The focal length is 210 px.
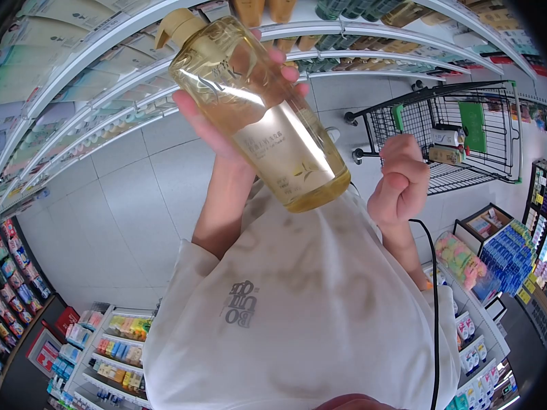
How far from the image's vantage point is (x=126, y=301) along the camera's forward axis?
2.028 metres

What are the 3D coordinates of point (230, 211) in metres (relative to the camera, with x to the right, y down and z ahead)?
(-0.060, 0.009, 0.292)

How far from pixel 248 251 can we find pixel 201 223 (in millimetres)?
88

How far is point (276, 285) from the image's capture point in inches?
8.45

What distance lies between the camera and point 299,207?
22.6 centimetres

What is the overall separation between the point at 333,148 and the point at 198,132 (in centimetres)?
14.2

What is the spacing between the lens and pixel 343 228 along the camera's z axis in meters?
0.289

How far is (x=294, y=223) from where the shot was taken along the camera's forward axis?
0.302 m

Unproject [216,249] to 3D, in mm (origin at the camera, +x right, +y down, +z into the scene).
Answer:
(-88, 69, 313)

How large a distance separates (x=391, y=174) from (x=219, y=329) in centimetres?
22.2

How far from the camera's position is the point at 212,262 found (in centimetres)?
27.6

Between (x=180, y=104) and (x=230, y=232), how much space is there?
206mm

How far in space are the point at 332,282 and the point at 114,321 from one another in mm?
3229

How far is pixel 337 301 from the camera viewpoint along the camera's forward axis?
187mm

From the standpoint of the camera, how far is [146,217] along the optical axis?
58.95 inches

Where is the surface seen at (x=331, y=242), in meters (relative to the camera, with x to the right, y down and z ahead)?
(0.074, 0.047, 0.256)

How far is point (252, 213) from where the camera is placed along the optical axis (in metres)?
0.374
